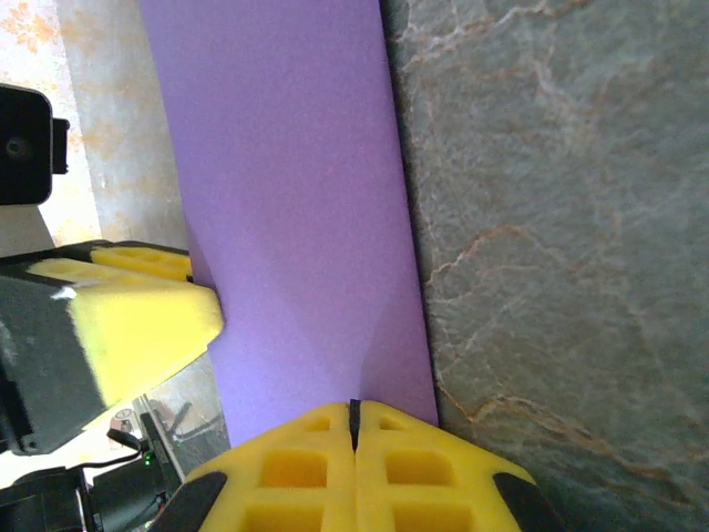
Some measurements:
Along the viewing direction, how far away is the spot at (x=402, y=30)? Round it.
7 cm
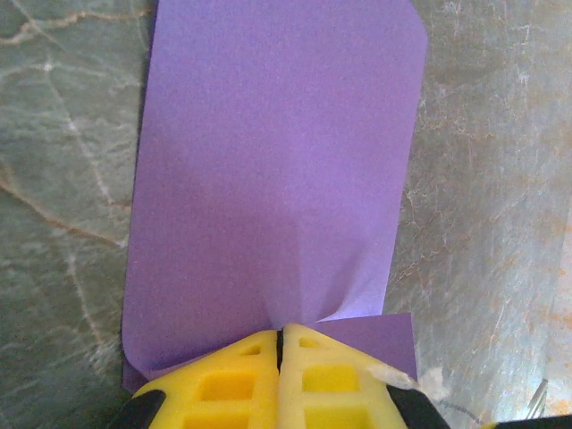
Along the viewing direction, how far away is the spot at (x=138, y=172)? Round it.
6 cm
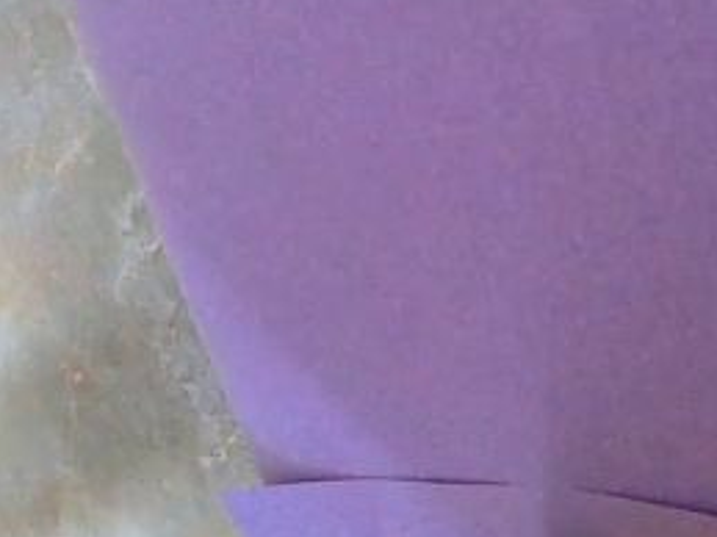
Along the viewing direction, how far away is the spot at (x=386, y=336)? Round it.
11 cm
